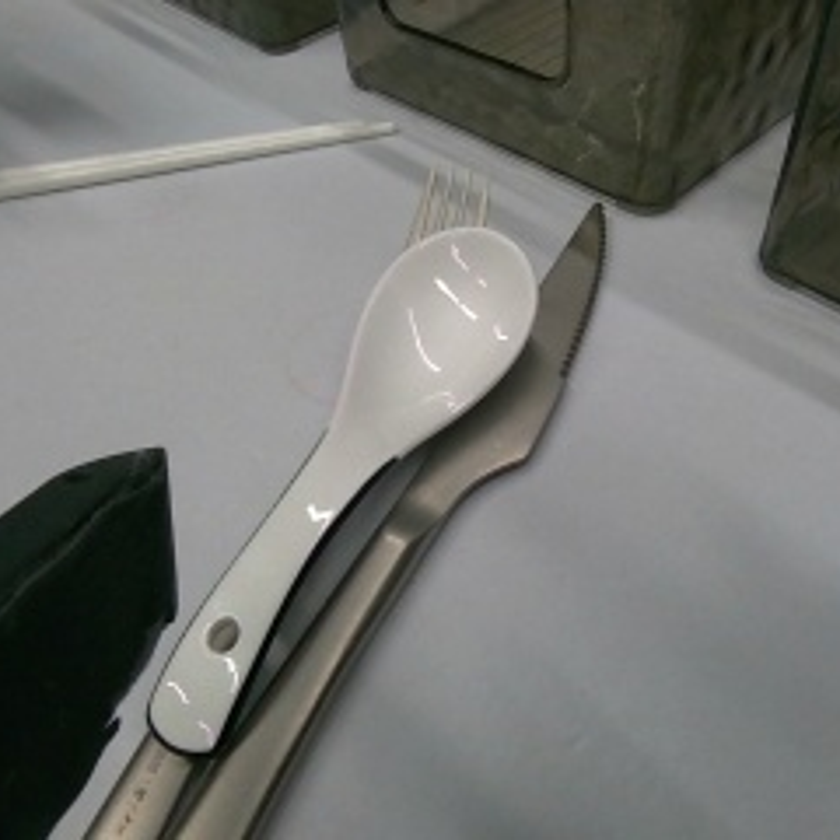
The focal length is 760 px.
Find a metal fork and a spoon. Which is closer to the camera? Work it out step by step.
Metal fork: at (162, 782), depth ≈ 13.5 cm
Spoon: at (453, 306), depth ≈ 18.7 cm
Comparison: 13.5 < 18.7
Answer: metal fork
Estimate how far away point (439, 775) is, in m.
0.133
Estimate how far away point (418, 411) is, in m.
0.172
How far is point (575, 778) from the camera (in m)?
0.130
